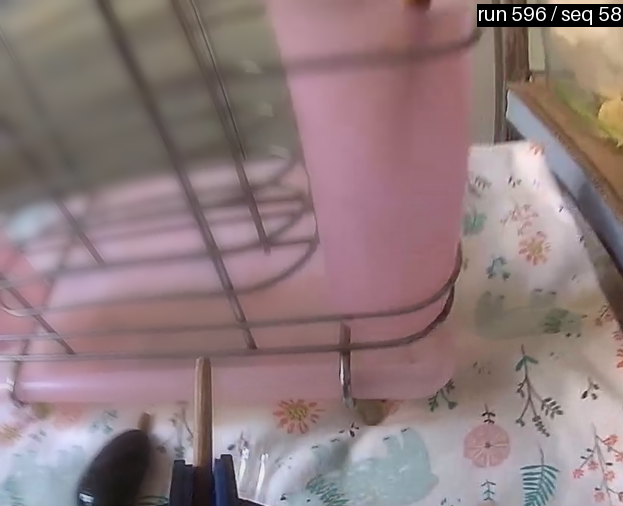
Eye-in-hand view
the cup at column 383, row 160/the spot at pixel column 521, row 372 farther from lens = spot at pixel column 521, row 372
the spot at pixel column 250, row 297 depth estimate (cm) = 21.2
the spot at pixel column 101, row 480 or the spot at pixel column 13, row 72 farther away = spot at pixel column 13, row 72
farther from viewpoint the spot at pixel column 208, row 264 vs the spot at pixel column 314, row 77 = spot at pixel column 208, row 264
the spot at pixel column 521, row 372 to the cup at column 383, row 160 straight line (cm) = 13.9
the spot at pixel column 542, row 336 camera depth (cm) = 21.7
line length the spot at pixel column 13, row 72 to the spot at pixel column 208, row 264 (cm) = 89.6
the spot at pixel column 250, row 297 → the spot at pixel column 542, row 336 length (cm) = 15.2
